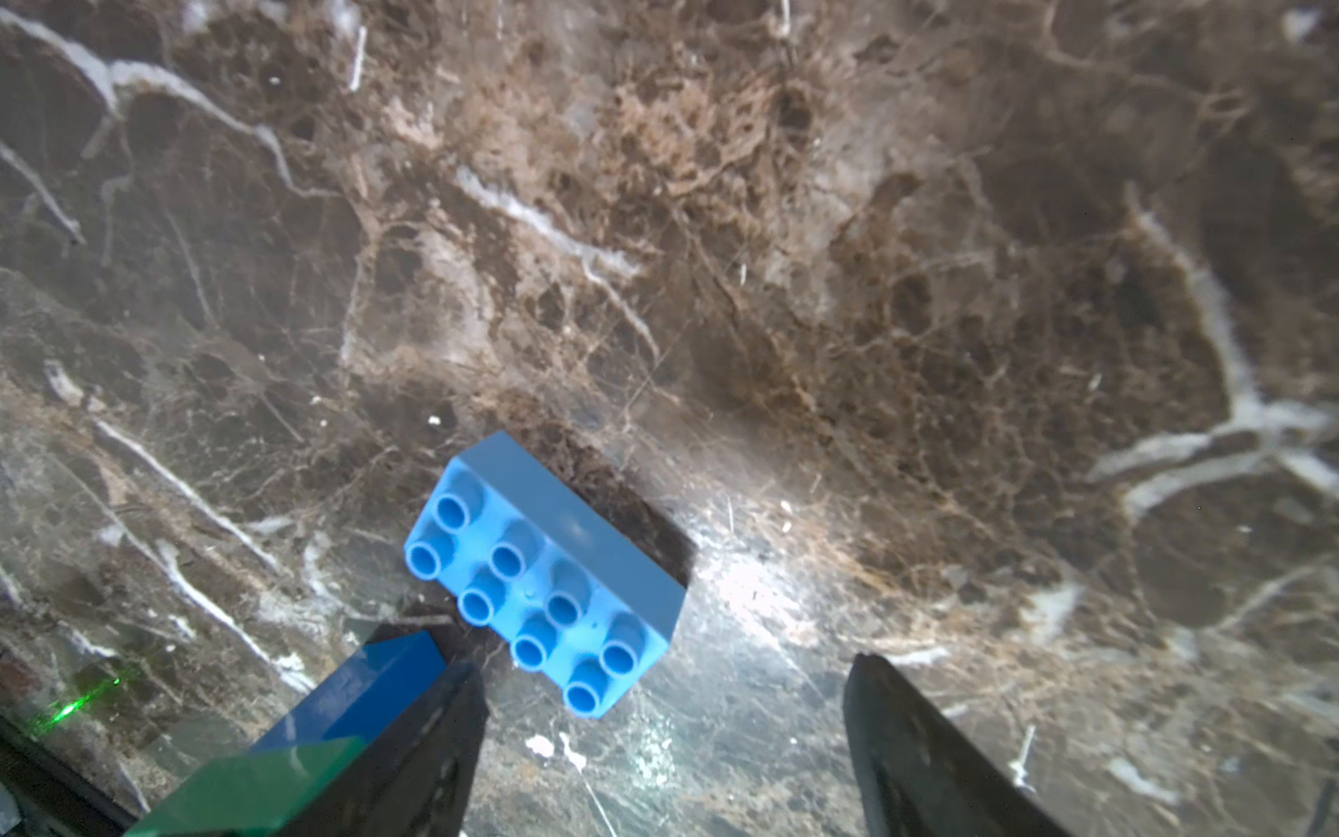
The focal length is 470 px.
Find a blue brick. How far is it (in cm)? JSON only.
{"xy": [546, 577], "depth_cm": 10.7}
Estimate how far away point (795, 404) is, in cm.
10.4
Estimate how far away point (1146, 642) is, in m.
0.100
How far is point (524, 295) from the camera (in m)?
0.113
